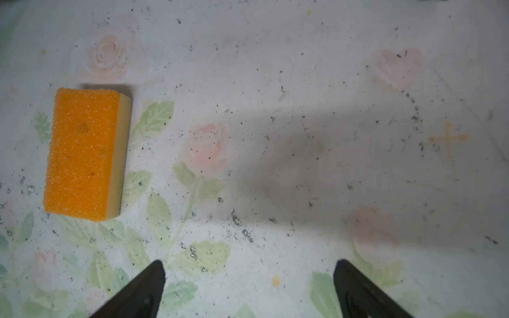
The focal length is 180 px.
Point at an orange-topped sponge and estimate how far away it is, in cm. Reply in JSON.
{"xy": [91, 113], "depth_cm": 17.1}
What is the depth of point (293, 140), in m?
0.158
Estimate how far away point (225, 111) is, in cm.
16.9
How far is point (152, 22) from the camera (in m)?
0.186
